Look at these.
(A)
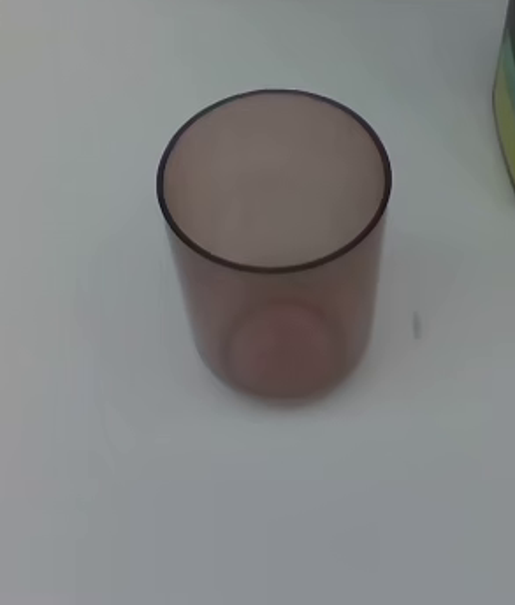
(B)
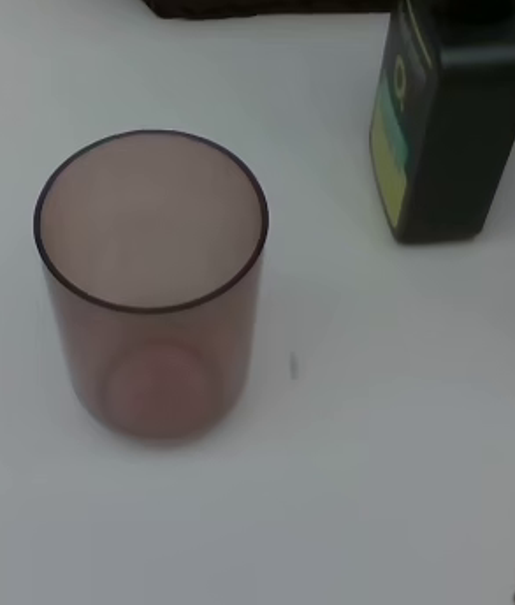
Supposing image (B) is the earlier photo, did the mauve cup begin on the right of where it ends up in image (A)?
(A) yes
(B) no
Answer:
B
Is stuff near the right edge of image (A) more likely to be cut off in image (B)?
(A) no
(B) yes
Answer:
A
